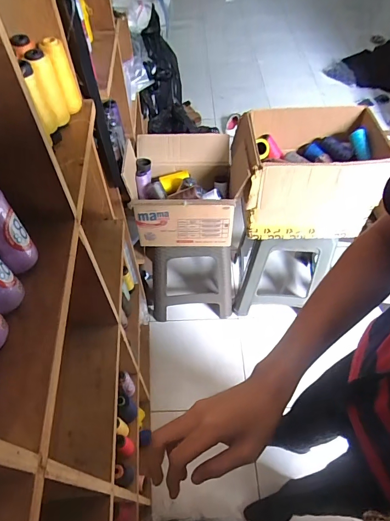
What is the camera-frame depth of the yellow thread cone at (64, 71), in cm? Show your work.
Edge pixels: (48, 37), (80, 110)
True size across the view ~ 13.7 cm
Size in the image = sqrt((80 - 48)**2 + (110 - 37)**2) = 80 px
Focal length ~ 340 px
Depth = focal length * true size / size in the image = 340 * 13.7 / 80 = 58.2 cm
